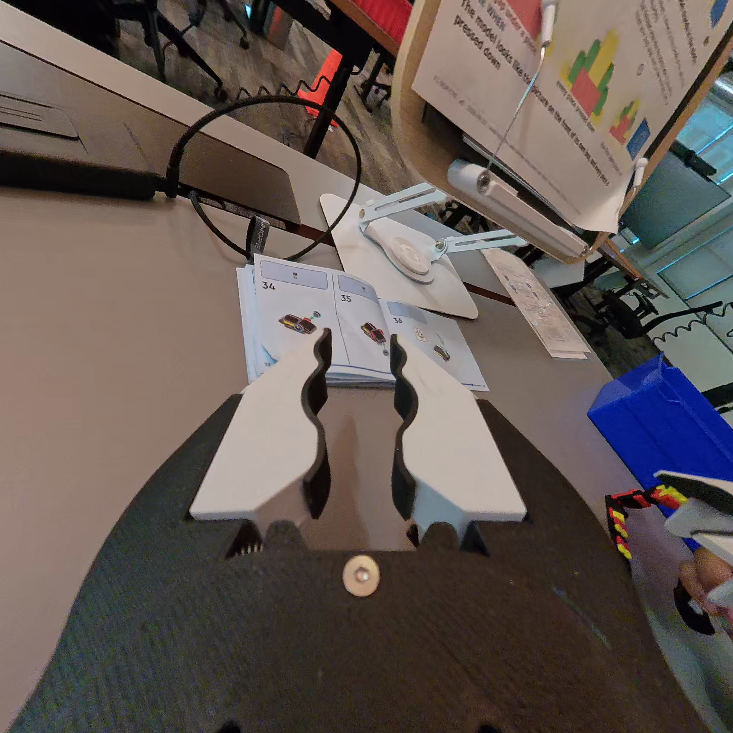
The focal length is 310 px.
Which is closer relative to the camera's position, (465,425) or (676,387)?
(465,425)

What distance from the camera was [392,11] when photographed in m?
1.13

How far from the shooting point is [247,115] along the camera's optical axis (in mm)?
1872

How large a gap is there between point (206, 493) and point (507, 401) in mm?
356

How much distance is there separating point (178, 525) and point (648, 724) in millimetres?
76

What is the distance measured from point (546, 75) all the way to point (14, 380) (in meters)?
0.34

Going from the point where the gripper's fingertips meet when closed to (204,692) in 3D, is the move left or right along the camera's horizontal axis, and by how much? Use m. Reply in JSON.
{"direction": "left", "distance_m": 0.021}

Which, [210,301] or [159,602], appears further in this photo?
[210,301]

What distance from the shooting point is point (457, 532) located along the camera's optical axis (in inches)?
2.52

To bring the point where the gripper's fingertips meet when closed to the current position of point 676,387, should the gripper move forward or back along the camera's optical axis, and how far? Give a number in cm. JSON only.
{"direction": "forward", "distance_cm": 38.5}

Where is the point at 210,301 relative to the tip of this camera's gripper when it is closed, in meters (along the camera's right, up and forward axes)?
(-0.106, 0.030, 0.057)

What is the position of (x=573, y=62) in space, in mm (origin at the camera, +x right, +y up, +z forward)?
(138, 202, 205)

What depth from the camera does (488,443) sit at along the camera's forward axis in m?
0.08

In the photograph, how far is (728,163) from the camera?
4.91 meters

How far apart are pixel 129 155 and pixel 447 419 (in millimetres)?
273

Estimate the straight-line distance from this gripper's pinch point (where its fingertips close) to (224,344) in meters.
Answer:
0.10

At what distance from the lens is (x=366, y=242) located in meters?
0.37

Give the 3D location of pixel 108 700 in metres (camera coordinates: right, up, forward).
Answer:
(-0.032, -0.042, 0.038)

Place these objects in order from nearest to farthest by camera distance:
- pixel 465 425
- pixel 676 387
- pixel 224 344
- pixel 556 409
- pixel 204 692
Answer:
pixel 204 692, pixel 465 425, pixel 224 344, pixel 556 409, pixel 676 387

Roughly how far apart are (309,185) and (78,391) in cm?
33.1

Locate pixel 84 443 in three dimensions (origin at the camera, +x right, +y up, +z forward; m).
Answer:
(-0.125, -0.034, 0.136)

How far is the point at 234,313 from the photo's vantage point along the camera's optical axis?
215mm

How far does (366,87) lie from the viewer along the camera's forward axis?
353.6 cm

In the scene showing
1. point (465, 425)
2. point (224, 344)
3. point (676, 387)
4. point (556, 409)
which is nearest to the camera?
point (465, 425)

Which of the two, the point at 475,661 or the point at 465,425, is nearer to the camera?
the point at 475,661

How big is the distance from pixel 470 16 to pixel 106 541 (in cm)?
26.3

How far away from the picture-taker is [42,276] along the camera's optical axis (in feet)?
0.53
